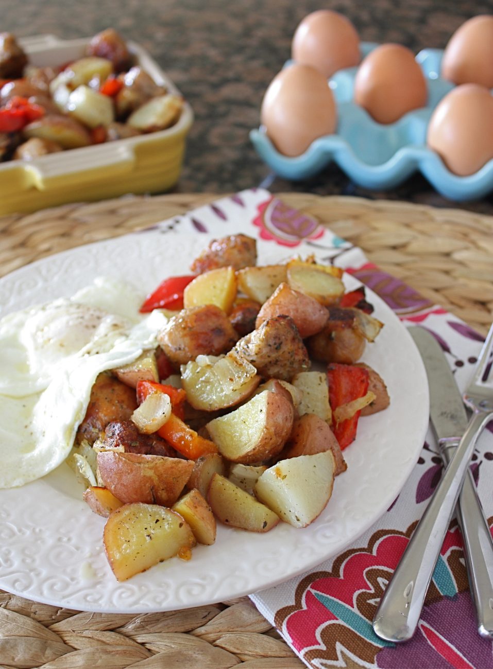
The longest measurement of the roasted potato chunk at 143,476 is around 3.7 centimeters.
The true width of the red bell pepper strip at 345,394 is 1.6 centimeters.
The true width of the brown egg at 298,109 is 5.2 centimeters.
Measured in 3D, the distance from the brown egg at 298,109 to the roasted potato chunk at 143,476 is 36.2 centimeters.
The baking dish handle at 82,165 is at a depth of 67.2 centimeters.
Tip to tip, the browned sausage piece at 197,334 measures about 3.5 centimeters.
